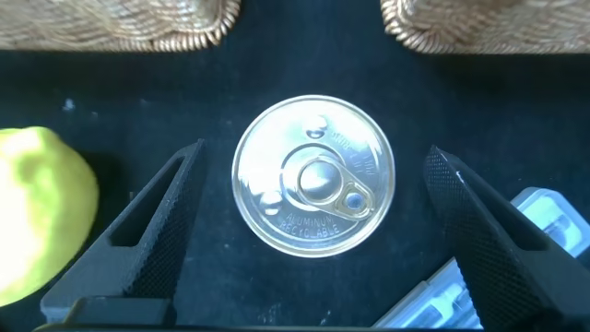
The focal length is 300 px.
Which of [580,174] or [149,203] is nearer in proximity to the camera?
[149,203]

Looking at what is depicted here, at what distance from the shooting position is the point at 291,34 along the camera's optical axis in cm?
14.9

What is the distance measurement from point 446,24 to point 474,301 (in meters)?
0.107

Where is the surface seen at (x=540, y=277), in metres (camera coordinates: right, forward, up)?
(0.058, 0.069, -0.025)

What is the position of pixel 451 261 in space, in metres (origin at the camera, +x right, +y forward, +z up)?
(0.083, 0.156, -0.048)

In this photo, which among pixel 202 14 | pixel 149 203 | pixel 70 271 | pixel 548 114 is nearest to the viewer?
pixel 70 271

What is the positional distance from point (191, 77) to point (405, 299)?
0.162 meters

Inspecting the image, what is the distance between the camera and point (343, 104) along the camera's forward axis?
0.386ft

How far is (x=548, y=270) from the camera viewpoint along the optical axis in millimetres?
70

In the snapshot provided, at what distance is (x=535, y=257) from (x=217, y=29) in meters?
0.148

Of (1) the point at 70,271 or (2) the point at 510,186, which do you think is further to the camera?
(2) the point at 510,186

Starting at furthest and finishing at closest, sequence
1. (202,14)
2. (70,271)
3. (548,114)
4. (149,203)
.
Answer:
(548,114) > (202,14) > (149,203) > (70,271)

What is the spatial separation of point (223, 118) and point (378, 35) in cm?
8.8

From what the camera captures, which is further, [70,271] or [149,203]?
[149,203]

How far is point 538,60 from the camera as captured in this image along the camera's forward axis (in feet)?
0.483

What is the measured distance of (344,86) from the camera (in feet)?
0.496

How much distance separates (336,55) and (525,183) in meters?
0.118

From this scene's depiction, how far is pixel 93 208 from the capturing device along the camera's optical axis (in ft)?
0.446

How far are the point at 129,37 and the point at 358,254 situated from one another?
0.153m

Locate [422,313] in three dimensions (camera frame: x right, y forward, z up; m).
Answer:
(0.068, 0.155, -0.075)

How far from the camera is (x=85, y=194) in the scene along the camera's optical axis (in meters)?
0.129

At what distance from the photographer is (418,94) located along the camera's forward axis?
0.150 meters

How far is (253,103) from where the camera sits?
0.503 ft
